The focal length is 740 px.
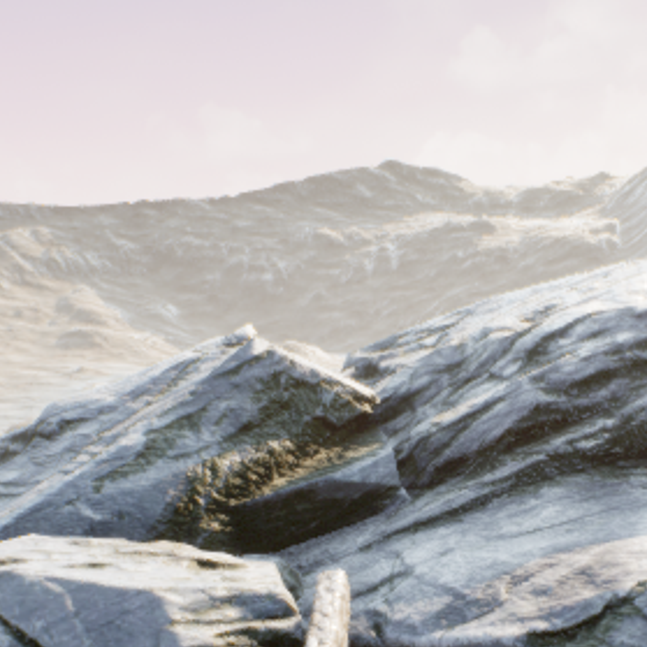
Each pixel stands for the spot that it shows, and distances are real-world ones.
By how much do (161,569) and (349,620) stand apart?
2.83 m

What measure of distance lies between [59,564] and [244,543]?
4.45 meters

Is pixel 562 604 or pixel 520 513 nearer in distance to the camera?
pixel 562 604

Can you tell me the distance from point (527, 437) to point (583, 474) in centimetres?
145

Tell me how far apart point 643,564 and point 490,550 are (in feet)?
8.83

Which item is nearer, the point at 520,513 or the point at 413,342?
the point at 520,513

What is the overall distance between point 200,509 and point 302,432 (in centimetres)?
317

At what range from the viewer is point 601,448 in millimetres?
13446

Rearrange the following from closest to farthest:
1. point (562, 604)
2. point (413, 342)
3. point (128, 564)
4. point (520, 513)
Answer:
point (562, 604)
point (128, 564)
point (520, 513)
point (413, 342)

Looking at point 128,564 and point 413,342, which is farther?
point 413,342

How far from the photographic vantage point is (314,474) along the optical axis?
14934mm

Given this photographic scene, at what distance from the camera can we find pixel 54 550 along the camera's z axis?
1125 cm

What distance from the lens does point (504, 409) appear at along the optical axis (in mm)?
14778

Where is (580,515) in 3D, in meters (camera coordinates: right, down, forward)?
(4.35, 3.24, 11.74)

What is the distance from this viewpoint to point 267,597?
10104mm

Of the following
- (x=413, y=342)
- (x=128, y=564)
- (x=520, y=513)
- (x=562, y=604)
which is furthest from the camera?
(x=413, y=342)

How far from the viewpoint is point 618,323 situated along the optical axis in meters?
16.0

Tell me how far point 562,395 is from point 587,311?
3296mm

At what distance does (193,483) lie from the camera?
46.1 feet

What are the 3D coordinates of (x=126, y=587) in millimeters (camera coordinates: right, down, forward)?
(-2508, 3465, 9765)

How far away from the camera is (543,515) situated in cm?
1211

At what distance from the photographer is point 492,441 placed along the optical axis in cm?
1427

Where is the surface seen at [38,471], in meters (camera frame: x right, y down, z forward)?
(-5.72, 3.24, 16.47)
